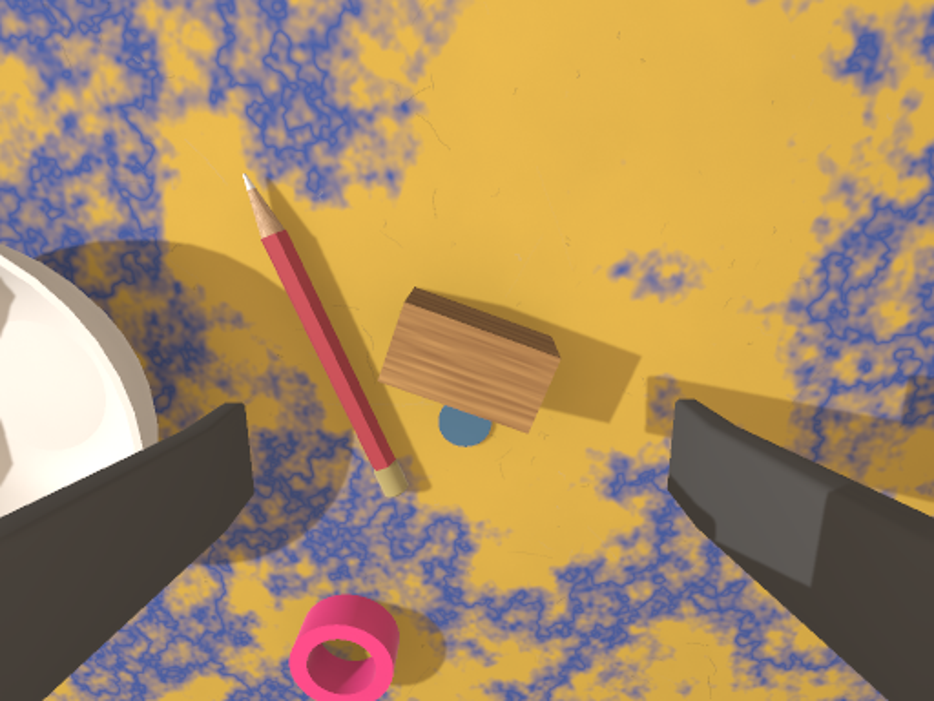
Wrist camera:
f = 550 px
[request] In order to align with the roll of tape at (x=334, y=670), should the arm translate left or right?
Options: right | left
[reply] left
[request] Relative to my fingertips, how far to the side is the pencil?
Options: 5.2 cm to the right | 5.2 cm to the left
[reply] 5.2 cm to the left
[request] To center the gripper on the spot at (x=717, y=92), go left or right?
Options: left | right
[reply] right
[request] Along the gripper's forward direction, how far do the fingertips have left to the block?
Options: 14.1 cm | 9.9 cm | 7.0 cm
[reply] 7.0 cm
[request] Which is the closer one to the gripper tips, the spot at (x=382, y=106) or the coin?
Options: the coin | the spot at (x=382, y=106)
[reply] the coin
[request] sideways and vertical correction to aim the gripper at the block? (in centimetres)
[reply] 0.3 cm to the right, 0.2 cm up.
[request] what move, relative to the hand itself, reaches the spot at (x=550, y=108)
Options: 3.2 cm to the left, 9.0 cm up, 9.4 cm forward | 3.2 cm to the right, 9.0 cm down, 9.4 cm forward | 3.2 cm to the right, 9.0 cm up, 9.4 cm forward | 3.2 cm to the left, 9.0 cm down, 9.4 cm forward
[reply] 3.2 cm to the right, 9.0 cm up, 9.4 cm forward
